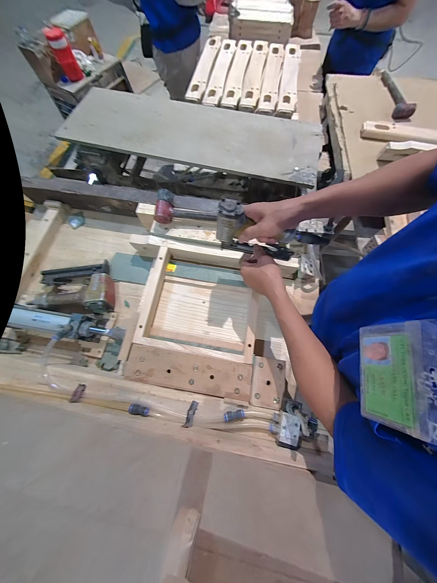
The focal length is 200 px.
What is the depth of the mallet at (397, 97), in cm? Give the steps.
Edge pixels: (386, 70), (400, 121)
Real size ≈ 23.5 cm
Size in pixels = √((400 - 386)² + (121 - 70)²) = 53 px
Depth = focal length · real size / size in pixels = 200 · 23.5 / 53 = 88.7 cm
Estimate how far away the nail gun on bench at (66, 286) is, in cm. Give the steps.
Edge pixels: (27, 303), (115, 288)
Real size ≈ 25.1 cm
Size in pixels = √((115 - 27)² + (303 - 288)²) = 89 px
Depth = focal length · real size / size in pixels = 200 · 25.1 / 89 = 56.4 cm
